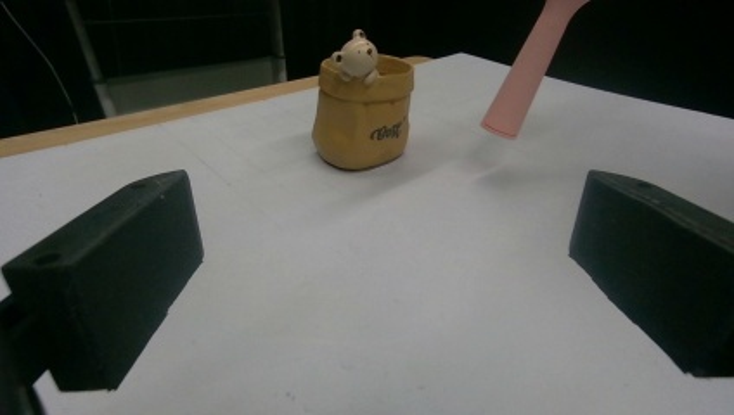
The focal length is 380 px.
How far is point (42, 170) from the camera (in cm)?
29.6
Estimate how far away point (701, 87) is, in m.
0.52
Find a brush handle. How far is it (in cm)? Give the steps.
Pixel: (506, 114)
Endpoints: (518, 55), (546, 69)
Span in pixels = √((546 − 518)² + (69 − 55)²) = 31 px
Real span ≈ 2.2 cm
Depth = focal length × real span / span in pixels = 380 × 2.2 / 31 = 27.0 cm
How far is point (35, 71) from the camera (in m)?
1.29
